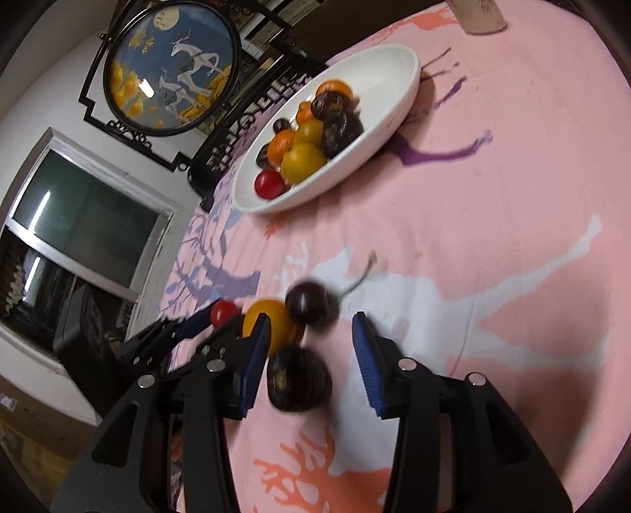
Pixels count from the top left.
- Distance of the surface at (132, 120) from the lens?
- 345 millimeters
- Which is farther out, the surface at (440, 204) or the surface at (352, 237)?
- the surface at (352, 237)
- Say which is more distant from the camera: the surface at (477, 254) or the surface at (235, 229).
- the surface at (235, 229)
